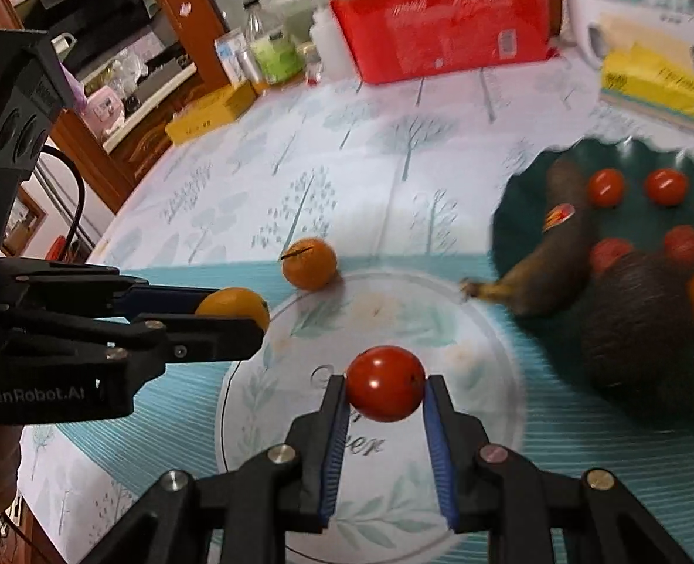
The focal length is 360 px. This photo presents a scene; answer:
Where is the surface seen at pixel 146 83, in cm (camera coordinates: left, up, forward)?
(96.5, 92.4, 130.3)

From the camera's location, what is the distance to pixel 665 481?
4.16 inches

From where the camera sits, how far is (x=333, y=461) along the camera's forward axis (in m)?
0.081

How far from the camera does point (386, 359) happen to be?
4.30 inches

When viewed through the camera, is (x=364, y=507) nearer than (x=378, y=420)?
No

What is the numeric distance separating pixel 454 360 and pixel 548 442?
7.2 cm

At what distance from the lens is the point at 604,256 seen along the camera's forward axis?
0.535ft

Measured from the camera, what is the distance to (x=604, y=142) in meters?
0.219

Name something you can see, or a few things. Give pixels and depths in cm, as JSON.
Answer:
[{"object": "tomato", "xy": [385, 383], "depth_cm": 10.5}]

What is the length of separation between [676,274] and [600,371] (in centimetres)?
6.6

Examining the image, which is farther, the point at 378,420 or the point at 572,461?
the point at 572,461

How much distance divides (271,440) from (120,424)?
0.174 metres

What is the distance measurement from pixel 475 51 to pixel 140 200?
57.4 cm

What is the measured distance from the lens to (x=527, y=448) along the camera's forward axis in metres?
0.152

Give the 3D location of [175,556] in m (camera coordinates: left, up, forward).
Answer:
(0.033, -0.049, 0.046)

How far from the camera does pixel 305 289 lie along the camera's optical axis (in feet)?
0.891

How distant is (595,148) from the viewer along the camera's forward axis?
0.725 feet

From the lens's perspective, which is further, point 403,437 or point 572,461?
point 403,437
